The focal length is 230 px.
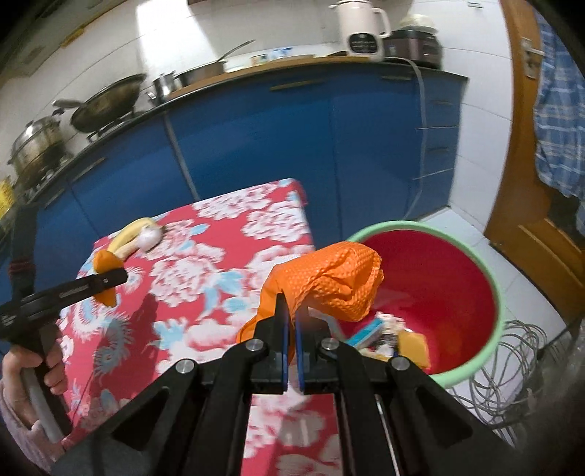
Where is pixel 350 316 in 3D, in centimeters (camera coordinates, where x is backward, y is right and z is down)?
(-12.2, 3.4, 4.2)

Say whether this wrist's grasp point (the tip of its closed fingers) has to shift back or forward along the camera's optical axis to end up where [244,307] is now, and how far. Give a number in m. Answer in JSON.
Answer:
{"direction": "forward", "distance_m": 0.114}

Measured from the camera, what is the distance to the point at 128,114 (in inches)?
22.69

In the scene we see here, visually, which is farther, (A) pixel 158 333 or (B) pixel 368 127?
(B) pixel 368 127

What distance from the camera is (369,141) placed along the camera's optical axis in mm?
697

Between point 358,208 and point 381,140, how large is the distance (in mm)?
291

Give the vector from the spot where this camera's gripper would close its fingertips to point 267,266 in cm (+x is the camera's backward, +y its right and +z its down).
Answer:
(-15.7, -3.2, -0.6)

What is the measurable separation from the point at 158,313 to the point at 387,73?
2.914 ft

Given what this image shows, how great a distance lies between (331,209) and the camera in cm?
82.1

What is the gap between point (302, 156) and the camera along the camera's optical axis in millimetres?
661

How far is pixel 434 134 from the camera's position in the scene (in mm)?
763

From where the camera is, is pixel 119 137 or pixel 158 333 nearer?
pixel 158 333

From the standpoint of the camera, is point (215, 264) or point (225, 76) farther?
point (225, 76)

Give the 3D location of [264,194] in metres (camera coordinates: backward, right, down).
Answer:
(-0.431, -0.052, -0.093)

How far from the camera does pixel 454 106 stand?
697mm

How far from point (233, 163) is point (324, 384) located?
0.63 m

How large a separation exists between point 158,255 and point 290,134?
0.48m

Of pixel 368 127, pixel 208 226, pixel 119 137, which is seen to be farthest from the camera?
pixel 368 127

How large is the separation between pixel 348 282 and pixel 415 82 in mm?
897

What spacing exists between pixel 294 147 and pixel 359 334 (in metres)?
0.54

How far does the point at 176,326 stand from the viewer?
23.4 cm

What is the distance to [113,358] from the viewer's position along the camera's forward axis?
20.0cm

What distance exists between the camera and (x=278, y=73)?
48.1cm

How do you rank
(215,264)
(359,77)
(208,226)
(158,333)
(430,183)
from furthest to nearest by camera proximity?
(430,183), (359,77), (208,226), (215,264), (158,333)

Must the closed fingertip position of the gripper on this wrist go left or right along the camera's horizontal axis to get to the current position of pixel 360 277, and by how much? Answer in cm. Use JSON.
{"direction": "right", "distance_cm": 3.9}

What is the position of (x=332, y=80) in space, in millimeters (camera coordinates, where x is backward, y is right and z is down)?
(-530, 123, -481)

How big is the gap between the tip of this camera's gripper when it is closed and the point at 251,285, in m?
0.15
